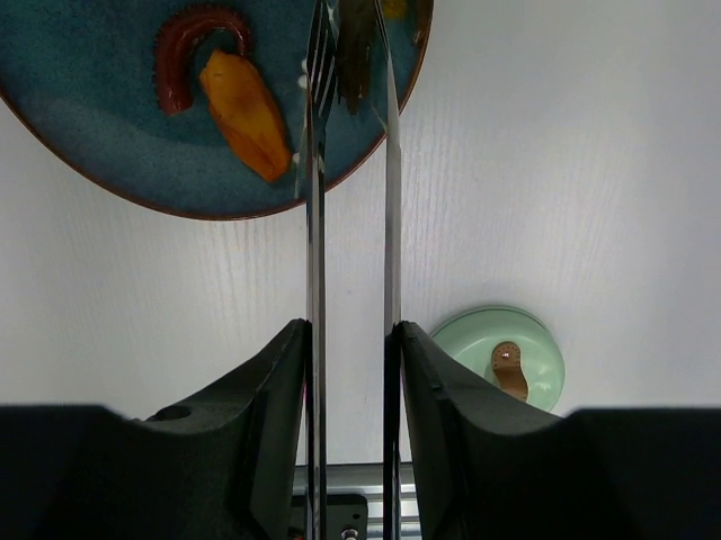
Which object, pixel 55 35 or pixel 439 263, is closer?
pixel 55 35

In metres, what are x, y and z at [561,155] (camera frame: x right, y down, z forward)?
(0.122, -0.073, 0.268)

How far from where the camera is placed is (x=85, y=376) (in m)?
0.304

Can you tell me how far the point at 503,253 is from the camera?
291 millimetres

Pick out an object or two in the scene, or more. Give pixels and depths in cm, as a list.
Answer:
- dark blue plate (113,146): 22.5 cm

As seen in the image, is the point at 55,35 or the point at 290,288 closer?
the point at 55,35

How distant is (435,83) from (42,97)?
0.661 ft

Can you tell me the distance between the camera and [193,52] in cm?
21.6

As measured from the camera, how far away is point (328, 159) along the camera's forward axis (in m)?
0.235

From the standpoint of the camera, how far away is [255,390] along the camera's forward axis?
8.6cm

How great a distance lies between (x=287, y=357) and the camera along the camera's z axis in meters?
0.110

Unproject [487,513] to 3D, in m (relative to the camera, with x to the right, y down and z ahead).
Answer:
(0.018, 0.034, 0.061)

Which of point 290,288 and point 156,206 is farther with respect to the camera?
point 290,288

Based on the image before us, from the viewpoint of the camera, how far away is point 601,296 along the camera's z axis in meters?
0.311

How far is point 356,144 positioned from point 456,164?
7.0 cm

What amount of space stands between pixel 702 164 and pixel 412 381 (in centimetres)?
27.7

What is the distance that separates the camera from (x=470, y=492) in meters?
0.062
